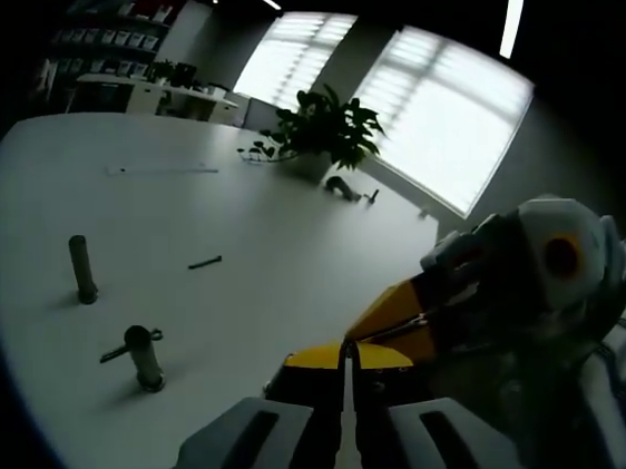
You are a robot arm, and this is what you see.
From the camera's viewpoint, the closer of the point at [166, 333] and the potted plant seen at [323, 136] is the point at [166, 333].
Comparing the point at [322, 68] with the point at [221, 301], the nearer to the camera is the point at [221, 301].
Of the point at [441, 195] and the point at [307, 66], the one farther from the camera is the point at [307, 66].
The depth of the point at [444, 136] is 6.5 ft.
